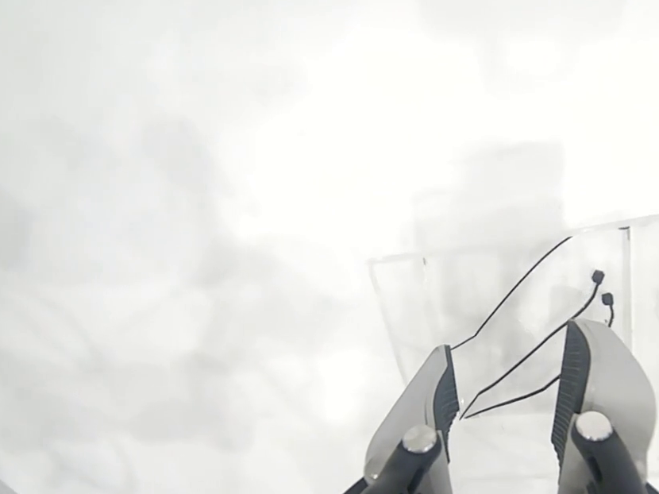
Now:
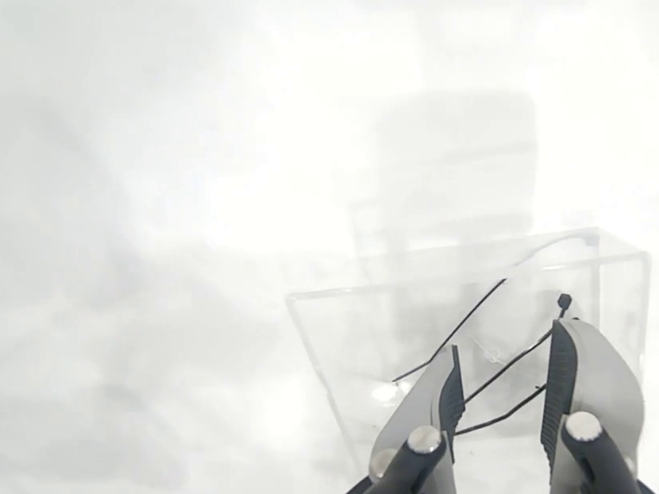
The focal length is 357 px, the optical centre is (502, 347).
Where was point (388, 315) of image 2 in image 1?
[439, 293]
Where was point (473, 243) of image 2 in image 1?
[516, 229]
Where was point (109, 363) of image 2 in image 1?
[204, 333]
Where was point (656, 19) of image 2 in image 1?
out of view
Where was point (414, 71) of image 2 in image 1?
[474, 84]
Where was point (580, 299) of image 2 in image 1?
[613, 278]
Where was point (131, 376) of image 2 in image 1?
[220, 345]
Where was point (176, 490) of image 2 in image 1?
[244, 453]
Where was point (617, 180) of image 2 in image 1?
[645, 172]
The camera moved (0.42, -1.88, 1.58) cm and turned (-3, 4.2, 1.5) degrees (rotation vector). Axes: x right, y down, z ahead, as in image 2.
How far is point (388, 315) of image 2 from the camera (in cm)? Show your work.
Match in image 1: (439, 293)
Lens distortion: small
Without the rotation = (439, 293) rotated by (3, -4.2, -1.5) degrees = (409, 275)
Parallax in y = 275 − 315 = -40 px
Pixels from centre = 275 − 347 = -72 px
Depth = (focal length × move down − pixels from centre × move ahead) ÷ parallax = (357 × (-1.88) − (-72) × 1.58) ÷ (-40) = (-671.16 − (-113.76)) ÷ (-40) = -557.4 ÷ (-40) = 13.9 cm
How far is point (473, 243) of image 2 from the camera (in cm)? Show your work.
Match in image 1: (516, 229)
Lens distortion: small
Without the rotation = (516, 229) rotated by (3, -4.2, -1.5) degrees = (486, 208)
Parallax in y = 208 − 243 = -35 px
Pixels from centre = 208 − 347 = -139 px
Depth = (focal length × move down − pixels from centre × move ahead) ÷ parallax = (357 × (-1.88) − (-139) × 1.58) ÷ (-35) = (-671.16 − (-219.62)) ÷ (-35) = -451.54 ÷ (-35) = 12.9 cm
